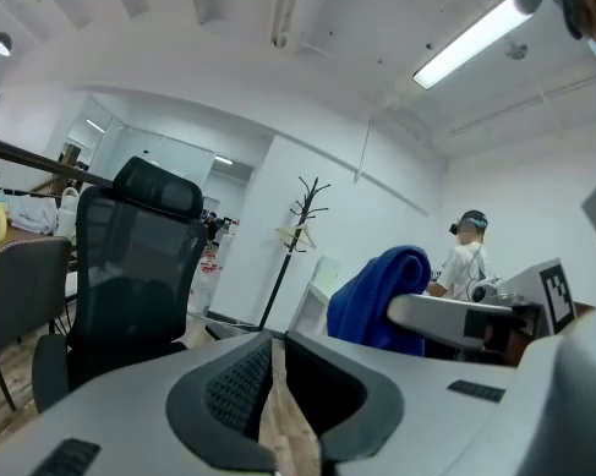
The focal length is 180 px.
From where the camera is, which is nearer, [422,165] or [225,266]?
[225,266]

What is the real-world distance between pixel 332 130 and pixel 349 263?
156.4 cm

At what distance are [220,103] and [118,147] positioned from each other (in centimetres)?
347.7

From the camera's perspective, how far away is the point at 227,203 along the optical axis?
659.5 centimetres

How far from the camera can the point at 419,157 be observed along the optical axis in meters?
2.331

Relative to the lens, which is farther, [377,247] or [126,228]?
[377,247]

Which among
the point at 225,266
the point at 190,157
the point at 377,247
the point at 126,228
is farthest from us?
the point at 190,157

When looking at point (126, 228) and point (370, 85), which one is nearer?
point (126, 228)

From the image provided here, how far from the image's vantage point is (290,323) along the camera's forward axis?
2.007 meters

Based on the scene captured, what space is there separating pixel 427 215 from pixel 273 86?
2.636 meters

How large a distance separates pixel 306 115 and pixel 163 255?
2055 mm

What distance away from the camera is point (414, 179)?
2.313 m

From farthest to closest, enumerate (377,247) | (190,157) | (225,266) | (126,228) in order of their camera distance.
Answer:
(190,157)
(377,247)
(225,266)
(126,228)

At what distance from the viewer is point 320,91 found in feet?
6.365

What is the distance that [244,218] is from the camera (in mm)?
1825

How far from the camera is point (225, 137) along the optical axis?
333.9 cm

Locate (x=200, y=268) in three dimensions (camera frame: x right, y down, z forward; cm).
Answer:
(-108.1, 33.9, 185.8)

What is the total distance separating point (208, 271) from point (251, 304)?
1.953 feet

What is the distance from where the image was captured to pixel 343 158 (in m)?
2.033

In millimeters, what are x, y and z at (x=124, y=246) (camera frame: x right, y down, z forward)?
(-610, 26, 490)

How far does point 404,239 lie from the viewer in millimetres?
2323

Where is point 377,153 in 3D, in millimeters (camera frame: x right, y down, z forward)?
(1004, -1050, 2148)

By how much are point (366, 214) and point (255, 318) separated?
1763 millimetres
